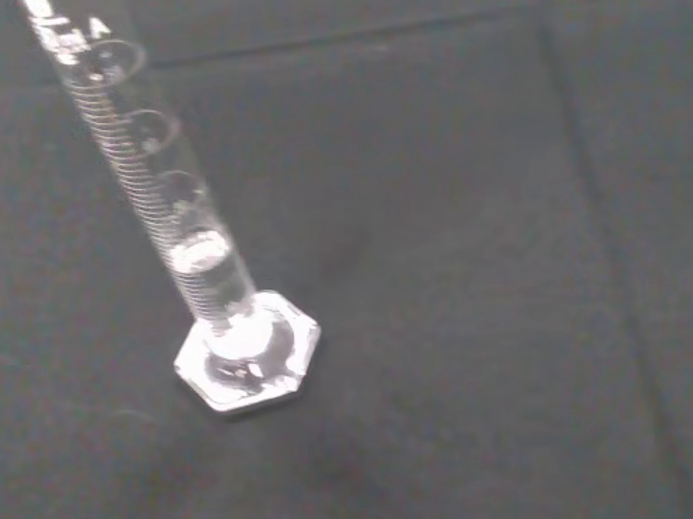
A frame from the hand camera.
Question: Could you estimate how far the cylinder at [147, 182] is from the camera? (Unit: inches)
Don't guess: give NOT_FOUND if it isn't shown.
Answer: 11.5 in

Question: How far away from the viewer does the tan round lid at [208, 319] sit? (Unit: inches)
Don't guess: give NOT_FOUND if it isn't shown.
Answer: NOT_FOUND

